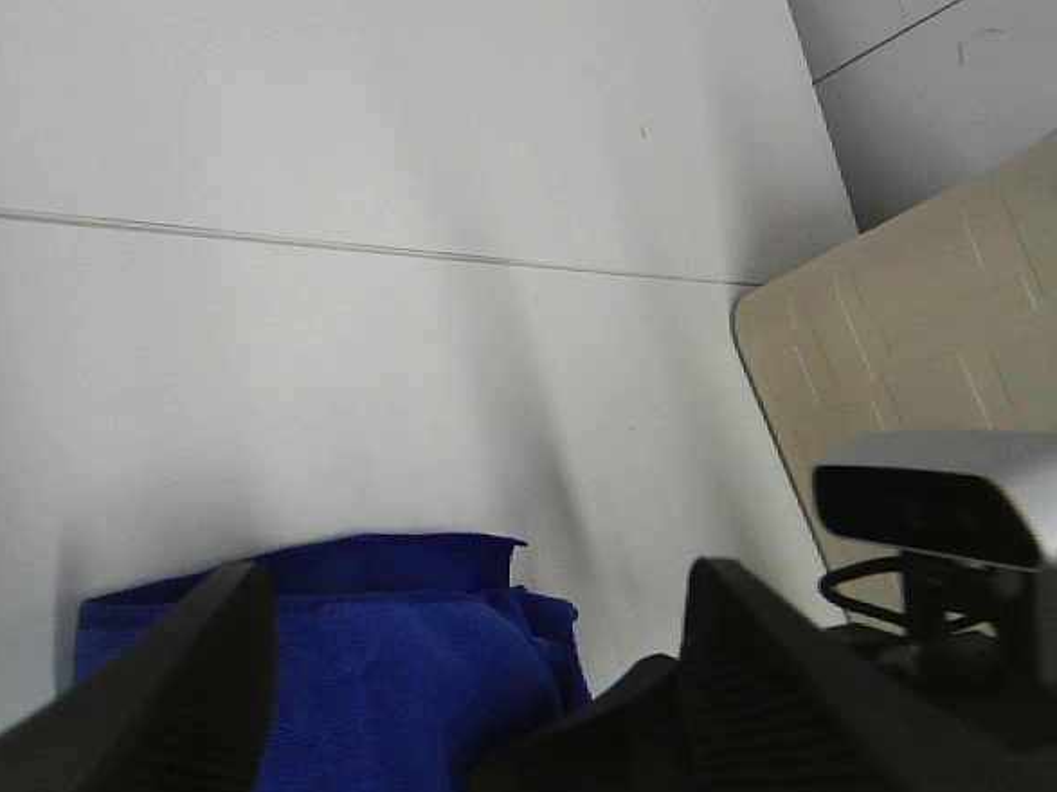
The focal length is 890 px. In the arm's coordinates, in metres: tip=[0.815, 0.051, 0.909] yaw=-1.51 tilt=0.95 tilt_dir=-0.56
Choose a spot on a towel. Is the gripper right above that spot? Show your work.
Towel: pixel (375, 702)
Spot straight below the gripper: (51, 678)
Offset right in the image ≈ 0.073 m
Offset up in the image ≈ -0.006 m
Image right, in the arm's axes = (cos(yaw), sin(yaw)) = (cos(-1.51), sin(-1.51)) = (0.061, -0.998)
Image up, in the arm's axes = (-sin(yaw), cos(yaw)) = (0.998, 0.061)
Move = offset right × image right + offset up × image up = 0.073 × (0.061, -0.998) + (-0.006) × (0.998, 0.061) = (-0.002, -0.073) m
New position = tip + move = (0.815, 0.051) + (-0.002, -0.073) = (0.813, -0.022) m
Length of the move = √((-0.002)² + (-0.073)²) = 0.073 m
Lined up (within 0.02 m)? 0.073 ≥ 0.02, so no
